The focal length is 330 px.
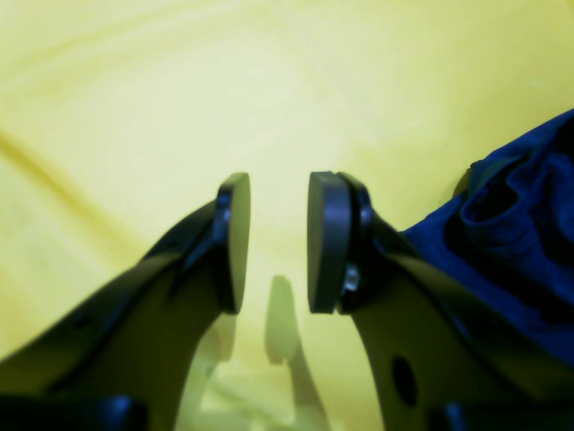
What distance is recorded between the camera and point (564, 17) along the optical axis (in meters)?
0.274

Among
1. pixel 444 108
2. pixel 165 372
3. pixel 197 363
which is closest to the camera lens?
pixel 165 372

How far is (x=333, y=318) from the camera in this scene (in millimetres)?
185

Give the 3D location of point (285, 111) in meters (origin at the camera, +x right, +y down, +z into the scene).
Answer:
(-0.001, -0.071, 0.222)

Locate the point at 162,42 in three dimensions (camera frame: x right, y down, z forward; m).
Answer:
(-0.087, -0.121, 0.229)

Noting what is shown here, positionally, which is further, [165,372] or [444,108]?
[444,108]

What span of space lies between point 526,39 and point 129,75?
31.0 centimetres

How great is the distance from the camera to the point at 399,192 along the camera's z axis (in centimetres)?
21.2

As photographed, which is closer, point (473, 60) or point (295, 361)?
point (295, 361)

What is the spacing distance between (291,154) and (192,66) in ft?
0.305

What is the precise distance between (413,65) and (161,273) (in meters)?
0.246

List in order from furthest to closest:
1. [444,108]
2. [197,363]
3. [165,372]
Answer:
[444,108]
[197,363]
[165,372]

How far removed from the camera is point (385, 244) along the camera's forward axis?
0.272 feet

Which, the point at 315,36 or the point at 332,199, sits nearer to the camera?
the point at 332,199

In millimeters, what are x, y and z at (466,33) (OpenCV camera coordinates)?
(144, -146, 258)

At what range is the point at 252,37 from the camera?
237mm

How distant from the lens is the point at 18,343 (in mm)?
168

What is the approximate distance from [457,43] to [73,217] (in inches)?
11.75

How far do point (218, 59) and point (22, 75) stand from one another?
12.7 cm

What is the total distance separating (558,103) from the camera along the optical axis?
0.807 ft

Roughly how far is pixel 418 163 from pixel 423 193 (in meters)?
0.022

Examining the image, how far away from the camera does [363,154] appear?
0.714 ft

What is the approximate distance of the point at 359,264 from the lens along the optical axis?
9.0 cm
